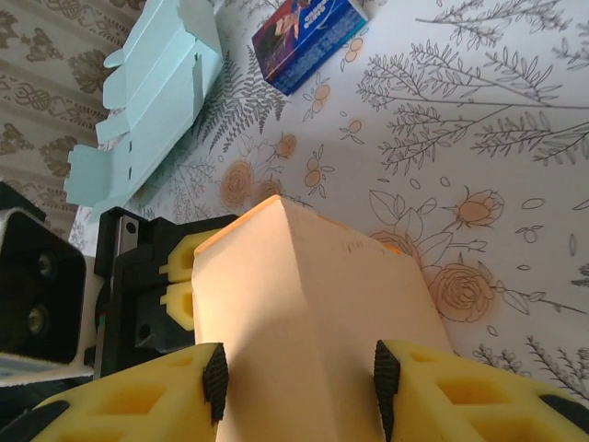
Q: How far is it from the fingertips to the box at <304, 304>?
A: 1.5 centimeters.
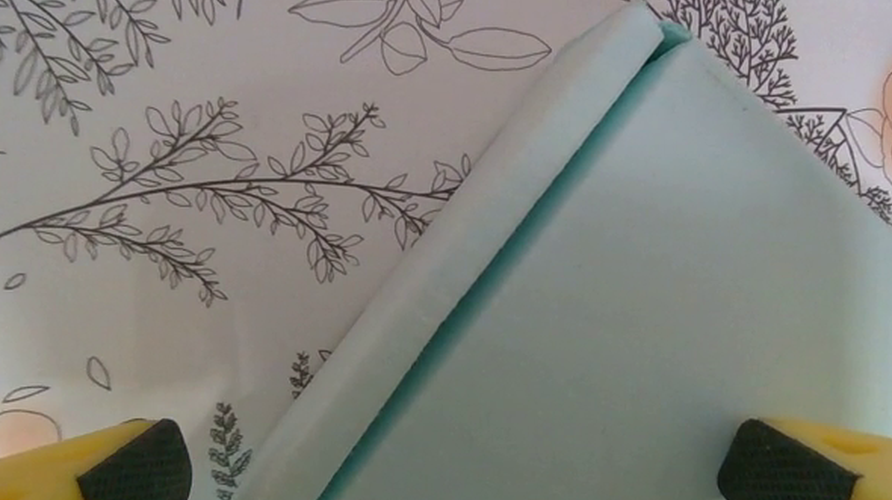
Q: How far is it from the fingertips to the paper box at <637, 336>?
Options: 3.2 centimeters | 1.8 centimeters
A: 3.2 centimeters
